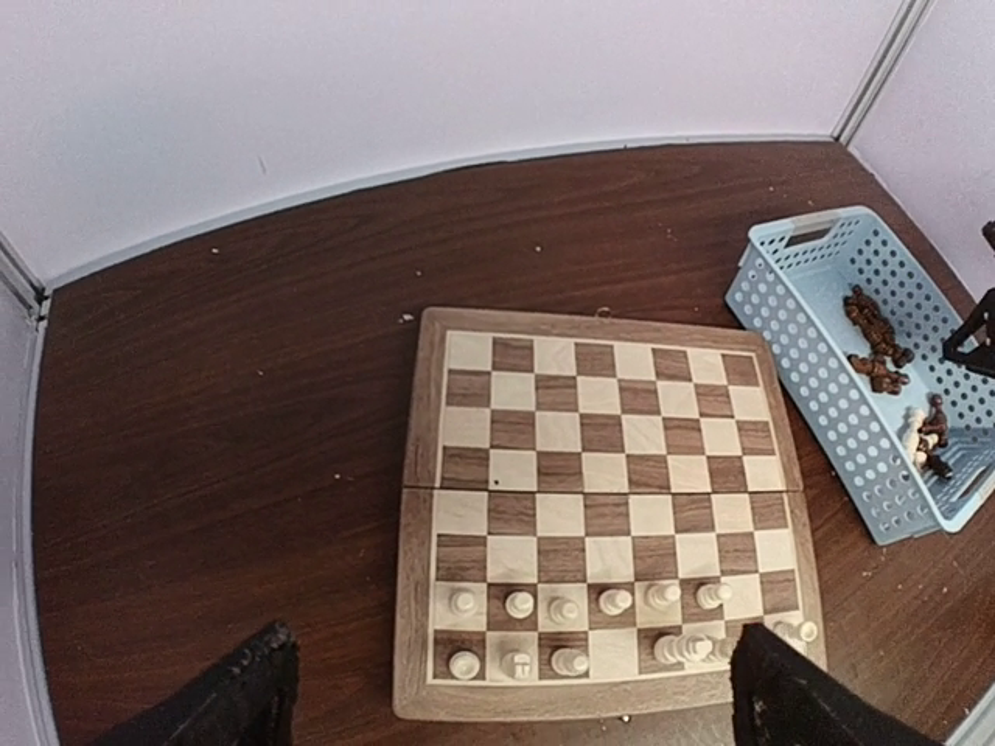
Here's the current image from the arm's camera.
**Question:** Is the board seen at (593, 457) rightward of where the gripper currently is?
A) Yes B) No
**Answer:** A)

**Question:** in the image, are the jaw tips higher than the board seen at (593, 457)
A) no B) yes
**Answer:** A)

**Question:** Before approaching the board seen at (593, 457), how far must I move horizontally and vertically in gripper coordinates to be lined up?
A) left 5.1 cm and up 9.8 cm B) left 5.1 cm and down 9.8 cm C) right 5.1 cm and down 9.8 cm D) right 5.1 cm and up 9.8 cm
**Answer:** C)

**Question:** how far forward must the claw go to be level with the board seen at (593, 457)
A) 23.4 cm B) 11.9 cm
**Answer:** A)

